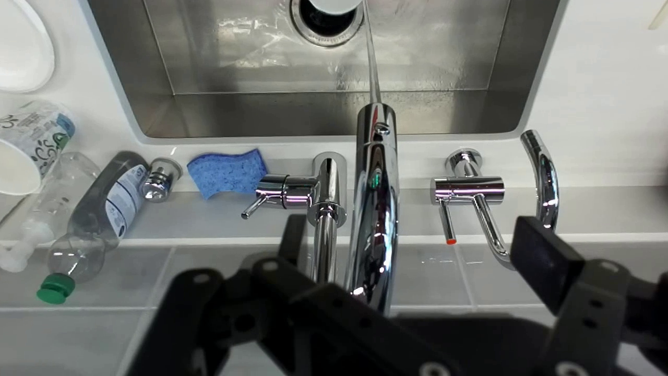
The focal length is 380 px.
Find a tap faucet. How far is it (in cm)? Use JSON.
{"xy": [369, 272], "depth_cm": 21.0}
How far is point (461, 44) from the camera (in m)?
0.65
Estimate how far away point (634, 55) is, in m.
0.48
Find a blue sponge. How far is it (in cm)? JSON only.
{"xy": [223, 173], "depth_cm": 57.5}
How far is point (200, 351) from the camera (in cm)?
8.4
